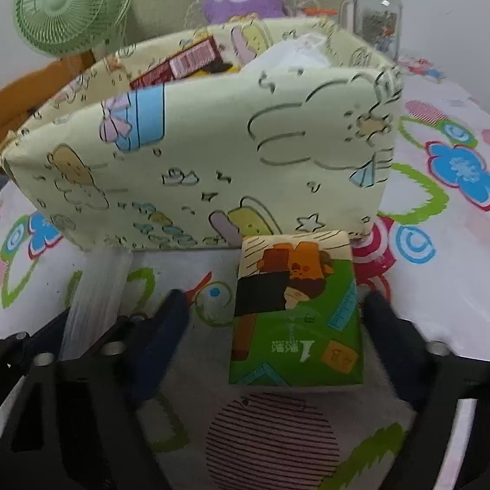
**Is the green tissue pack's width under 30 mm?**
no

**Could you estimate how far the green tissue pack is from the camera?**
~100 mm

**How far is it from the green tissue pack seen at (297, 316) over to the box seen at (212, 167)?**
~66 mm

